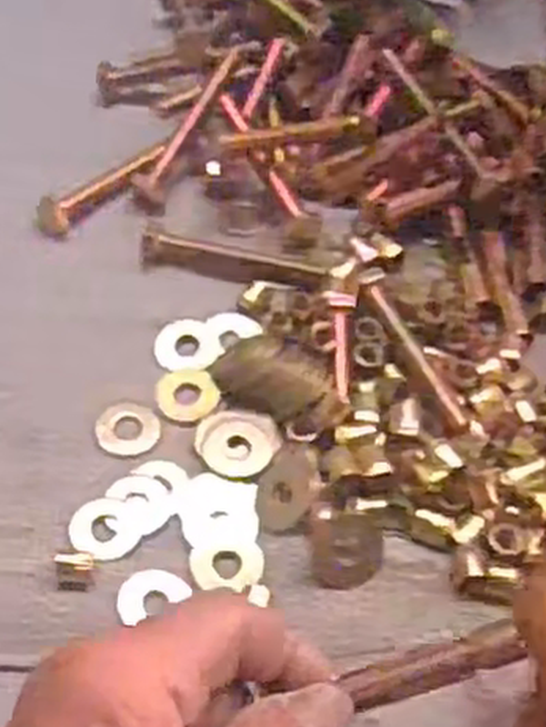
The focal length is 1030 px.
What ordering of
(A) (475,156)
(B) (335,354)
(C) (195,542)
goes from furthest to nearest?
(A) (475,156), (B) (335,354), (C) (195,542)

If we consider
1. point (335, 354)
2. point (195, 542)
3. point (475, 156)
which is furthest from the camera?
point (475, 156)

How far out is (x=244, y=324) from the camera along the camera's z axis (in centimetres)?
34.9

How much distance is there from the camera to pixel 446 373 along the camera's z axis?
0.33 m

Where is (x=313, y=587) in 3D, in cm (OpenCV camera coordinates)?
(1.2, 6.4, 29.0)

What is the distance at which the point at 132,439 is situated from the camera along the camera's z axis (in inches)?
12.67

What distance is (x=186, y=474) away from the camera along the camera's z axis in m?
0.31

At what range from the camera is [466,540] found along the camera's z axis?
0.976 ft

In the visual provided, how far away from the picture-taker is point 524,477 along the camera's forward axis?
0.30 m

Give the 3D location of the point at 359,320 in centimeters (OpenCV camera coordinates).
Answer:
(2.7, -1.3, 34.1)

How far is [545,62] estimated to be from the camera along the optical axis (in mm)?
409

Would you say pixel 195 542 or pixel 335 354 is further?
pixel 335 354

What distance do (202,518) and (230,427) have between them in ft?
0.11

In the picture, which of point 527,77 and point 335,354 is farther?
point 527,77

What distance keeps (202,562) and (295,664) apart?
0.06m

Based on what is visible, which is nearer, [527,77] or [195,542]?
[195,542]

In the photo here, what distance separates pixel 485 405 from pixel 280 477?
6.8 centimetres

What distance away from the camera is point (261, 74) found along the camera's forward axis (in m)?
0.40

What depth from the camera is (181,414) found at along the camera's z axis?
32.9 centimetres

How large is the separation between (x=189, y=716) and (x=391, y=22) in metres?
0.27

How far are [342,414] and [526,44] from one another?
0.584ft

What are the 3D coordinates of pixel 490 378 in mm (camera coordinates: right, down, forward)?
(67, 6, 335)

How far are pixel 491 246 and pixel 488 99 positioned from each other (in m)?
0.06
